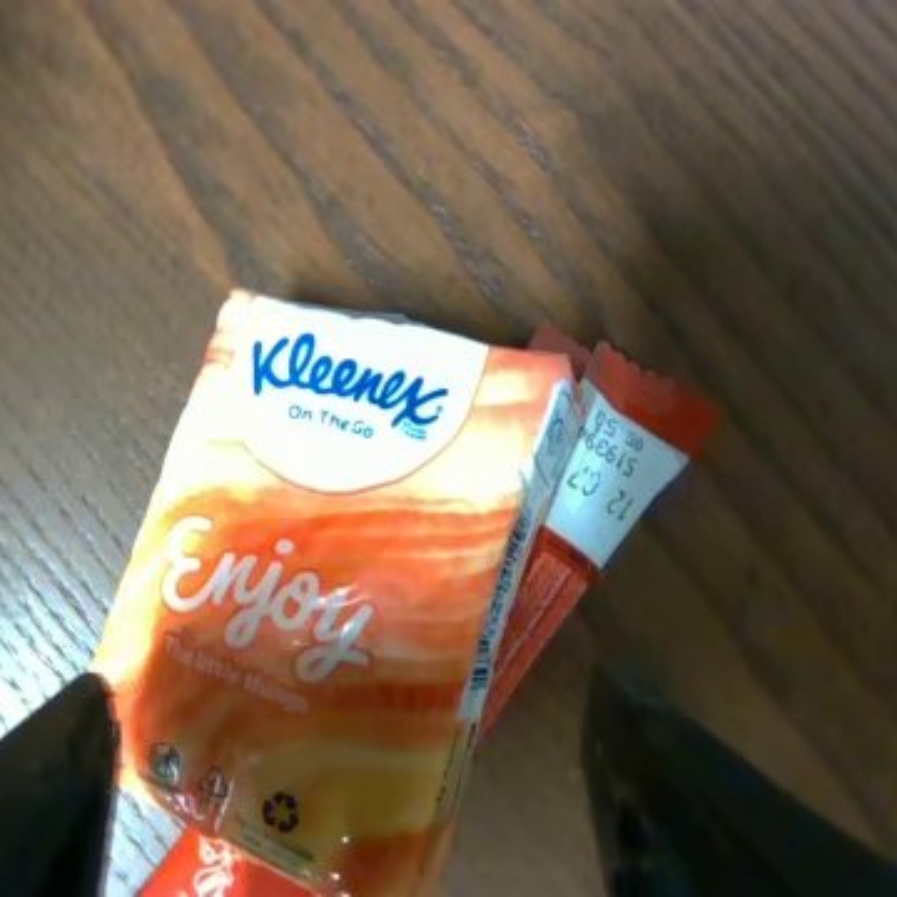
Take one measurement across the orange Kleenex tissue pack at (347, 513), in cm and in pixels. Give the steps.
True span ≈ 7.0 cm
Opposite edges: (239, 847), (410, 321)
Apparent span = sqrt((410 - 239)^2 + (847 - 321)^2) = 553 px
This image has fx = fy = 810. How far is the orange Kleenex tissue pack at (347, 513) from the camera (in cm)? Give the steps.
Depth = focal length * true span / apparent span = 810 * 7.0 / 553 = 10.3 cm
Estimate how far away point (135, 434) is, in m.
0.140
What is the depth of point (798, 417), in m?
0.144
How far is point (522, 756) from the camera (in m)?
0.136
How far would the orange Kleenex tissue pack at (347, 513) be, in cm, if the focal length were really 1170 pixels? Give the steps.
Depth = focal length * true span / apparent span = 1170 * 7.0 / 553 = 14.8 cm
